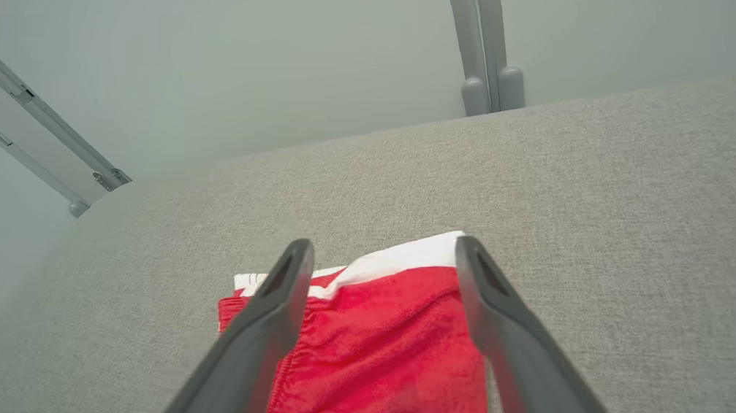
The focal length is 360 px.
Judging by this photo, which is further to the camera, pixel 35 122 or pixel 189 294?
pixel 35 122

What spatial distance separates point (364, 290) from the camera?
0.172 meters

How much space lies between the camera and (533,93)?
0.588 m

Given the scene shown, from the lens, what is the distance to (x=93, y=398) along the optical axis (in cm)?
26.2

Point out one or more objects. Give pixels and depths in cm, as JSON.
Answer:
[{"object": "red cloth", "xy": [378, 367], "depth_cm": 15.2}]

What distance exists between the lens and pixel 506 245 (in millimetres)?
221

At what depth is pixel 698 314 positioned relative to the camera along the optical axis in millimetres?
162

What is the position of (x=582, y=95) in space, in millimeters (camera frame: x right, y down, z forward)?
(340, -177, 570)

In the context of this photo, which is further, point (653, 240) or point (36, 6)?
point (36, 6)

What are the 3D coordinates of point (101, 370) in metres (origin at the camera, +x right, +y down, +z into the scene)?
(-0.213, 0.131, 0.277)

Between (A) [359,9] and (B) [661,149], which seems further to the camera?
(A) [359,9]

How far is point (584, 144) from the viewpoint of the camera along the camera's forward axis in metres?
0.262

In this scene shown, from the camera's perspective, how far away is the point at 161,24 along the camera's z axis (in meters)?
0.629

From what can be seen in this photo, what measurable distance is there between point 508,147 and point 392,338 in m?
0.200

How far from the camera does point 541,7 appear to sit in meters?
0.503

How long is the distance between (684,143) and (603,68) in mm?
374

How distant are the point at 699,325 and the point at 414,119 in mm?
552

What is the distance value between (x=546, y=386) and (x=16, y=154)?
1056mm
